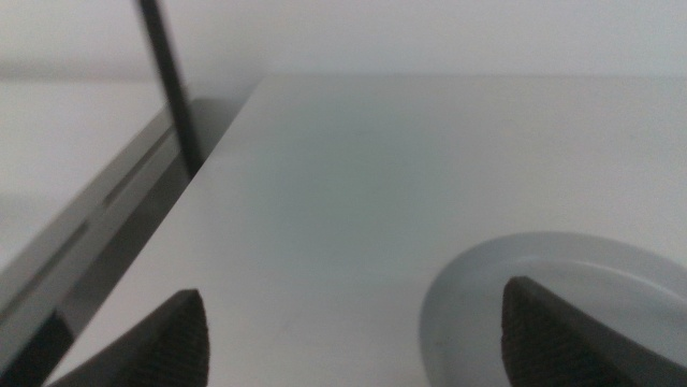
### What's the depth of the grey bowl located at (601, 269) in this frame? Use a full sentence.
The distance from the camera to the grey bowl located at (601, 269) is 12.2 inches.

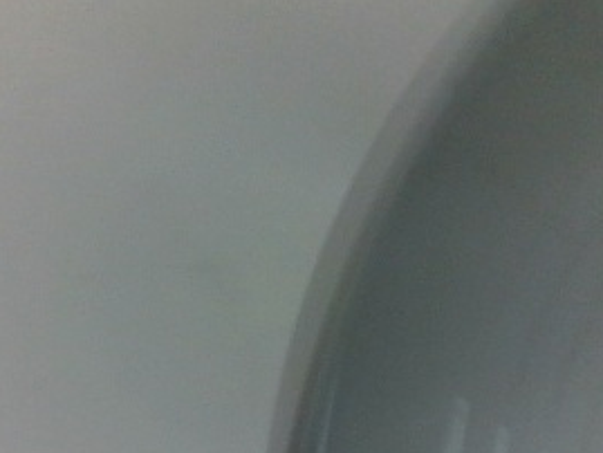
### What's the depth of the surface at (209, 449) in this frame? Use a full sentence.
The distance from the camera to the surface at (209, 449) is 10.7 inches.

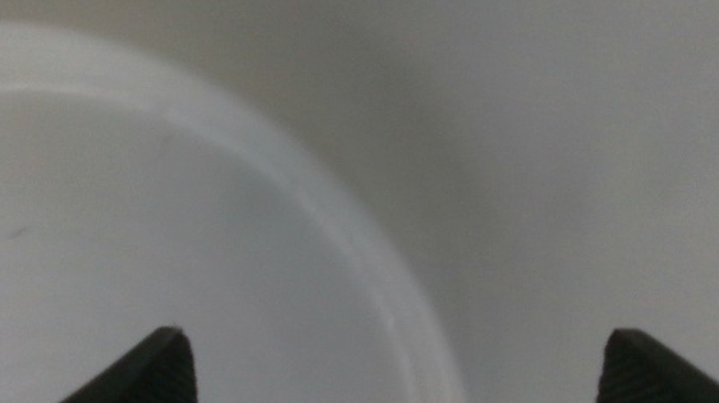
### What's the depth of the surface at (378, 180) in this frame? Use a full sentence.
The distance from the camera to the surface at (378, 180) is 5.9 inches.

